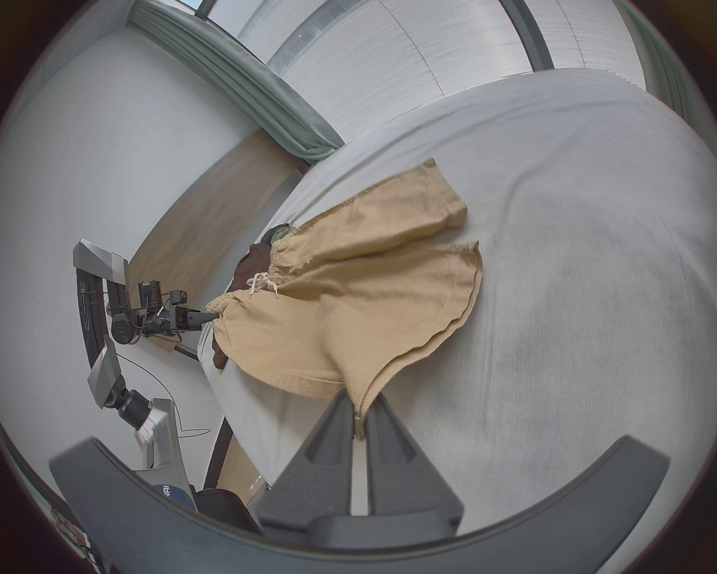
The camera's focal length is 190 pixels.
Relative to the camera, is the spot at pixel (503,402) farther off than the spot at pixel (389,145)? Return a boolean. False
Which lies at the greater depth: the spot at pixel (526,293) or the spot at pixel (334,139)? spot at pixel (334,139)
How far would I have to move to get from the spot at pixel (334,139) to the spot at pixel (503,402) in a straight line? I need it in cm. 150.9
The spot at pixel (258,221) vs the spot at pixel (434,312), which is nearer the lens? spot at pixel (434,312)
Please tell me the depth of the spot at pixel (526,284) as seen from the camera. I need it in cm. 14.3
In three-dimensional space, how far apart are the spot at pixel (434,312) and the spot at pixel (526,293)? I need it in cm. 8.9
